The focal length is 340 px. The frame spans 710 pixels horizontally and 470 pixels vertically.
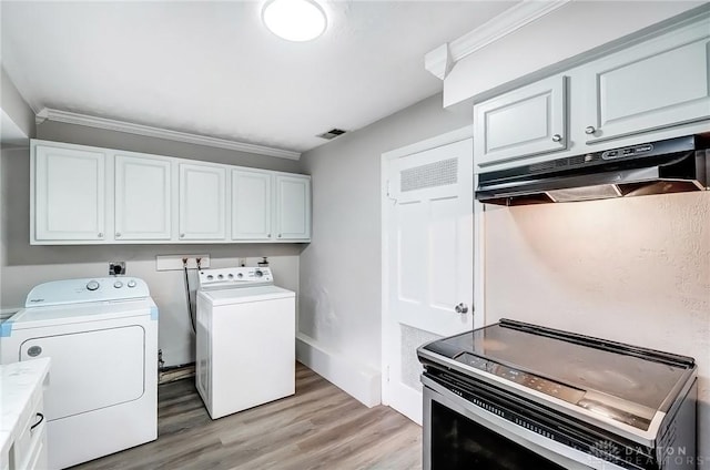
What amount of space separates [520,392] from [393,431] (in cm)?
155

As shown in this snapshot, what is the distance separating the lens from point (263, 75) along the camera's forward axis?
80.9 inches

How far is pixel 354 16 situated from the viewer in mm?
1502

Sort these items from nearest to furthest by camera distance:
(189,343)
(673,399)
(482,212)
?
(673,399), (482,212), (189,343)

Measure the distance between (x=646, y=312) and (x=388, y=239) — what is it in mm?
1644

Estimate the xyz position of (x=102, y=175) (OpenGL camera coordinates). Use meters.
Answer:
(-1.98, 0.47, -2.64)

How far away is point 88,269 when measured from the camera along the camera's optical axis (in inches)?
112

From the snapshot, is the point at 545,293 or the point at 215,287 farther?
the point at 215,287

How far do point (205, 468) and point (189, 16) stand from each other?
245 cm

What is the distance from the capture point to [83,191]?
8.44 feet

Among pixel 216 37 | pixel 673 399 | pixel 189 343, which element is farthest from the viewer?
pixel 189 343

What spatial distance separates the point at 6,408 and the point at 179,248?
228cm

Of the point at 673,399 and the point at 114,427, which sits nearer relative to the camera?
the point at 673,399

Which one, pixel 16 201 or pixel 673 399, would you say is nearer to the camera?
pixel 673 399

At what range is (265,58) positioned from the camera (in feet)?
6.07

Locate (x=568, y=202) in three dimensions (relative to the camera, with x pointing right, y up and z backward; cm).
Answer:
(105, 16, -165)

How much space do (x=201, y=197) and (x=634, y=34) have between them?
10.1 ft

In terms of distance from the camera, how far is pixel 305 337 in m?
3.81

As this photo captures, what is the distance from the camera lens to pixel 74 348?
209 cm

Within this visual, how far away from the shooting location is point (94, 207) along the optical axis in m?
2.61

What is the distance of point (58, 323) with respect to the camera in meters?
2.06

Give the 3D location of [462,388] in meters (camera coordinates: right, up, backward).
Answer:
(0.43, -0.61, -1.33)

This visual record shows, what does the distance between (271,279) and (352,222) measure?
1.06m
